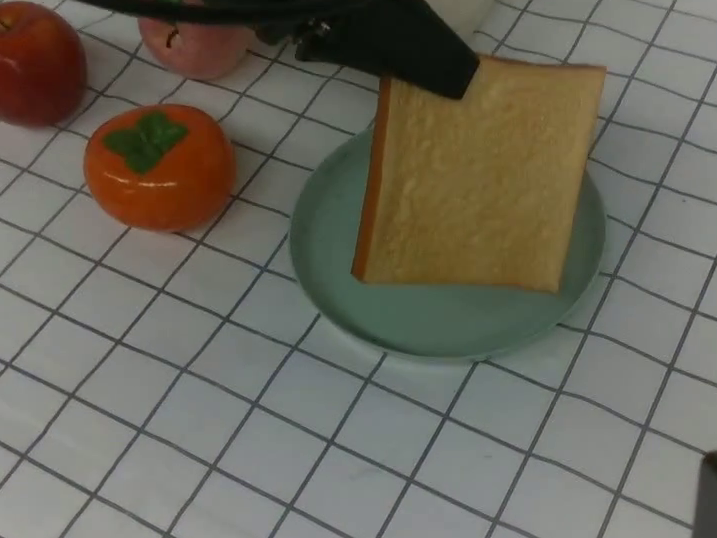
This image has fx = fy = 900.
### Please report the distance between the lens and pixel (410, 76).
[1] 16.1 inches
[2] 31.0 inches
[1]

### How distant is pixel (410, 76) from pixel (291, 19)?
[1] 2.8 inches
[2] 0.8 inches
[3] 5.2 inches
[4] 1.5 inches
[1]

### Depth estimate for pixel (391, 299), please.
[1] 13.7 inches
[2] 9.1 inches
[3] 20.7 inches
[3]

### i need the depth for pixel (208, 351)
[1] 31.8 inches
[2] 49.0 inches
[3] 13.4 inches
[4] 20.6 inches
[4]

